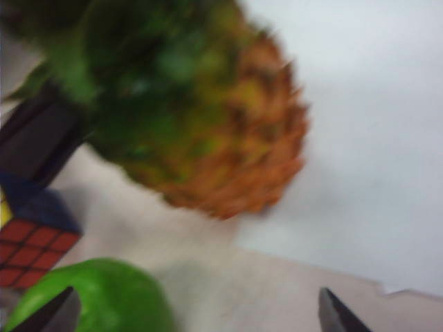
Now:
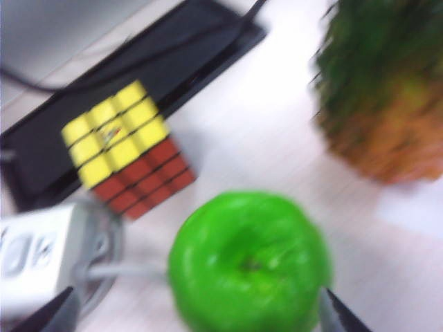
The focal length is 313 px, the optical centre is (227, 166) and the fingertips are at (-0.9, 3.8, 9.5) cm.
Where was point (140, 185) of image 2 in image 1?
[10, 262]
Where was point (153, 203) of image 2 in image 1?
[43, 269]
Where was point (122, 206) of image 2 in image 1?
[9, 280]
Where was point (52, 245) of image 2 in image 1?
out of view
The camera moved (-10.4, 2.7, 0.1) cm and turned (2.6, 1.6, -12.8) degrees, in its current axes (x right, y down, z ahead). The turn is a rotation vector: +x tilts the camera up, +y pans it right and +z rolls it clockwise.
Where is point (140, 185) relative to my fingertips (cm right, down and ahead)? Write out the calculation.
Match in image 1: (10, 262)
Lens distortion: small
With the camera's turn undone = (10, 262) rotated by (-2.6, -1.6, 12.8) degrees = (-24, 226)
Shift in x = -24 - 140 = -164 px
Pixels from centre = -24 - 227 = -251 px
Depth = (focal length × move right - pixels from centre × move ahead) / shift = (313 × (-10.4) - (-251) × 0.1) / (-164) = (-3255.2 - (-25.1)) / (-164) = -3230.1 / (-164) = 19.7 cm
Right of the camera = (x - centre x) × depth / focal length = (140 - 227) × 19.7 / 313 = -5.5 cm
Down from the camera = (y - centre y) × depth / focal length = (185 - 166) × 19.7 / 313 = 1.2 cm
Offset = (right, down, depth) - fingertips = (-5.5, 1.2, 19.7) - (-0.9, 3.8, 9.5) = (-4.6, -2.6, 10.2) cm
Is that point where the fingertips would close? no
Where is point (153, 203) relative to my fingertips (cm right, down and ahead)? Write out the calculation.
Match in image 1: (43, 269)
Lens distortion: small
With the camera's turn undone = (43, 269) rotated by (-2.6, -1.6, 12.8) degrees = (8, 241)
Shift in x = 8 - 153 = -145 px
Pixels from centre = 8 - 227 = -219 px
Depth = (focal length × move right - pixels from centre × move ahead) / shift = (313 × (-10.4) - (-219) × 0.1) / (-145) = (-3255.2 - (-21.9)) / (-145) = -3233.3 / (-145) = 22.3 cm
Right of the camera = (x - centre x) × depth / focal length = (153 - 227) × 22.3 / 313 = -5.3 cm
Down from the camera = (y - centre y) × depth / focal length = (203 - 166) × 22.3 / 313 = 2.6 cm
Offset = (right, down, depth) - fingertips = (-5.3, 2.6, 22.3) - (-0.9, 3.8, 9.5) = (-4.4, -1.2, 12.8) cm
Is that point where the fingertips would close? no
